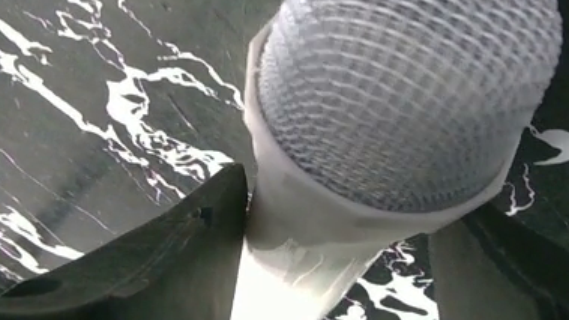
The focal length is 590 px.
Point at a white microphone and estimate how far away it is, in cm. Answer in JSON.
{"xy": [403, 65], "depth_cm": 8.6}
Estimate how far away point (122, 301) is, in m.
0.07
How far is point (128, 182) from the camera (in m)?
0.21
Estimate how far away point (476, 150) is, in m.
0.10
